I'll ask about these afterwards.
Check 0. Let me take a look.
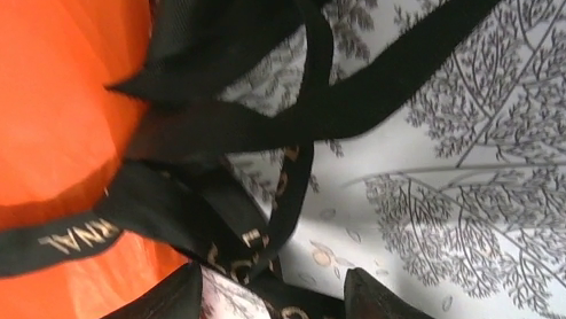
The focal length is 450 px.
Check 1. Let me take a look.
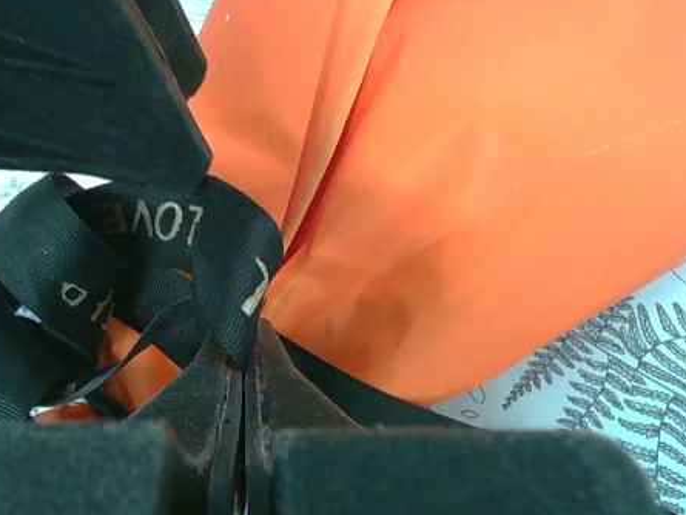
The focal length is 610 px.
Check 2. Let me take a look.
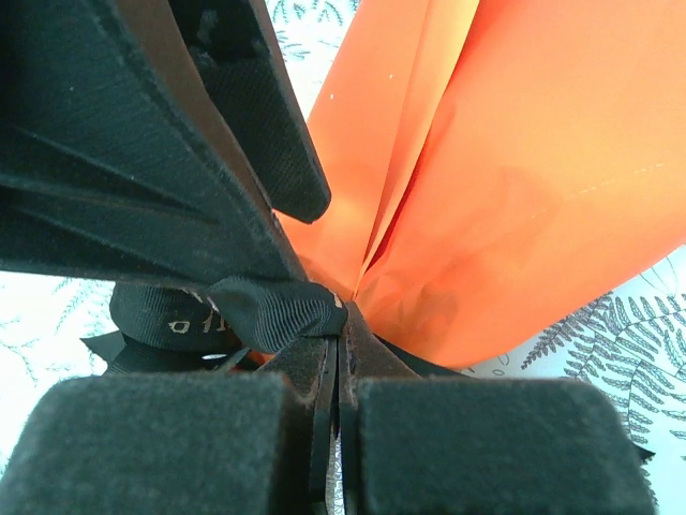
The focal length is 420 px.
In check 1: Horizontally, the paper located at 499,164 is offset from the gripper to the right.
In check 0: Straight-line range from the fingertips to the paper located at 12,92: 10.9 cm.
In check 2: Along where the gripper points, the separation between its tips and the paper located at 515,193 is 3.7 cm.
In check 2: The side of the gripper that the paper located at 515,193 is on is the right.
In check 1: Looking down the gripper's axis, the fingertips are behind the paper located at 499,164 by 3.6 cm.
